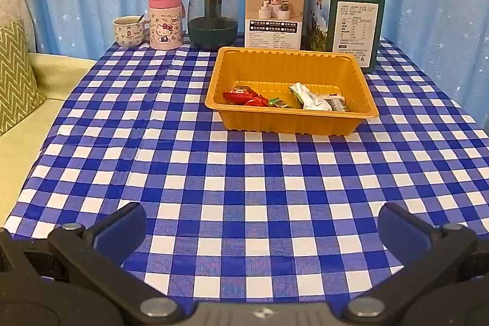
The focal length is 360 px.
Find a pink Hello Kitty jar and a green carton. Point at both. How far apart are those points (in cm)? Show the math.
Pink Hello Kitty jar: at (164, 21), depth ≈ 83.2 cm
Green carton: at (340, 17), depth ≈ 71.6 cm
Difference in the image plane ≈ 40.8 cm
Depth difference = 83.2 − 71.6 = 11.6 cm
Distance = √(difference in the image plane² + depth difference²) = √(40.8² + 11.6²) = 42.4 cm
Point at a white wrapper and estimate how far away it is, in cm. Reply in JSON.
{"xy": [312, 98], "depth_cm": 63.9}
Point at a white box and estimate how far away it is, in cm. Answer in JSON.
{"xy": [273, 12], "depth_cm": 78.7}
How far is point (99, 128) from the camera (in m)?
0.57
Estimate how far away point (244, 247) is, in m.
0.40
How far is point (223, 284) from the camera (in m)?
0.35
